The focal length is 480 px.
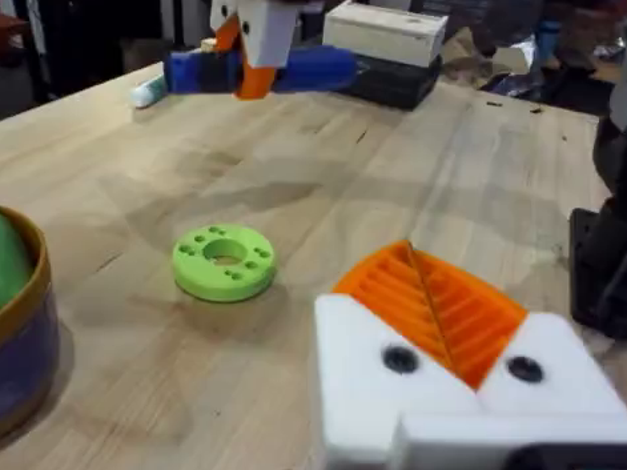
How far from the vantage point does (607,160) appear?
409 mm

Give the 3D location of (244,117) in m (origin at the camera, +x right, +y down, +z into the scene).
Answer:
(-0.102, -0.172, 0.712)

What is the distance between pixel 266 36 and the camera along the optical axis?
1.266 feet

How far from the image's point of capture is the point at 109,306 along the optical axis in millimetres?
377

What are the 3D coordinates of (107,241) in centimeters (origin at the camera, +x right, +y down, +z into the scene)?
(-19.2, 0.6, 44.3)

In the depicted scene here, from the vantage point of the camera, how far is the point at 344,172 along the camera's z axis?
60.2 cm

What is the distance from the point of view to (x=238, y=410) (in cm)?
31.7

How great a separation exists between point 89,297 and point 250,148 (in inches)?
12.31

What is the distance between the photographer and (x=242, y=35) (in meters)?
0.40

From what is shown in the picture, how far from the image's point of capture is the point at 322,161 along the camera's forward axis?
62.0 cm

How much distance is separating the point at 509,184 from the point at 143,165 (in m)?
0.45

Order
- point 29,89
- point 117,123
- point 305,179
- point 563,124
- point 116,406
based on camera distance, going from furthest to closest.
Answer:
point 29,89 → point 563,124 → point 117,123 → point 305,179 → point 116,406

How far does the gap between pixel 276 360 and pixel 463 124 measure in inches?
22.04

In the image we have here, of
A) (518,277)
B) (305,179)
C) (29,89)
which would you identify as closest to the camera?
(518,277)

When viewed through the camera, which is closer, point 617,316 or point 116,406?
point 116,406

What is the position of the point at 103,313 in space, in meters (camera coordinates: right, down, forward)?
(-0.164, 0.061, 0.371)

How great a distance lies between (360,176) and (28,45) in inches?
105.36

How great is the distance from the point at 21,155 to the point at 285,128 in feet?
1.11

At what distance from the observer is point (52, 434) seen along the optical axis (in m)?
0.29

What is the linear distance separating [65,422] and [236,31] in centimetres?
33.0

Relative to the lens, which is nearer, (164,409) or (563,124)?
(164,409)

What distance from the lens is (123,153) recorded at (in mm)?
582
